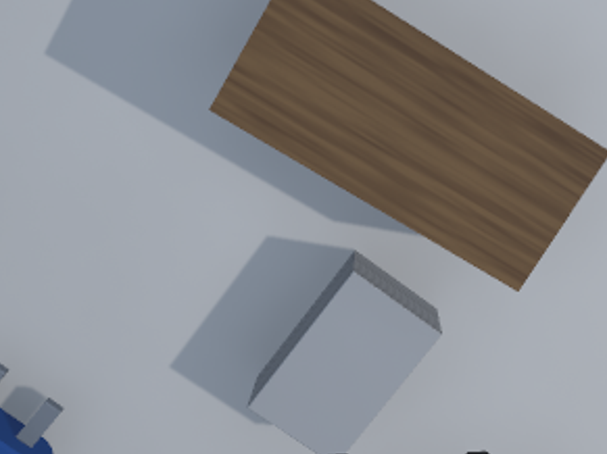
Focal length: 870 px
The camera sees pixel 284,269 at a depth of 11.8 in.
The range from the camera to pixel 61,394 is 12.4 in.
Of pixel 595,165 and pixel 111,338, the one sitting further away is pixel 111,338.
The straight-line distance between the block at 345,359 and pixel 61,394 is 4.1 in.
In camera coordinates, pixel 159,284 has a depth of 11.9 in.
In this image, the depth of the block at 345,359 is roughly 10.9 in.
Looking through the camera, pixel 57,402 is about 12.4 in away.
The direct distance between pixel 159,284 and pixel 57,402 works out to 2.2 in.
